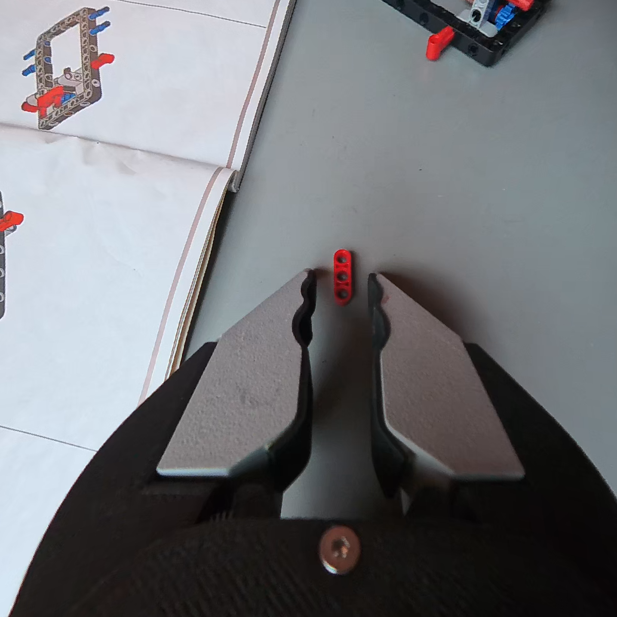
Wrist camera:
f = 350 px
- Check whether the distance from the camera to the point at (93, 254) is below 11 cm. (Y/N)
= N
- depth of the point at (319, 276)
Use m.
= 0.155
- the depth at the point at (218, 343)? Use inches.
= 3.8
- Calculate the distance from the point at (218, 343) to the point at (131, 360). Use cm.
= 6.9
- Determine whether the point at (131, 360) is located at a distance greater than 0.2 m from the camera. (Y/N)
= N
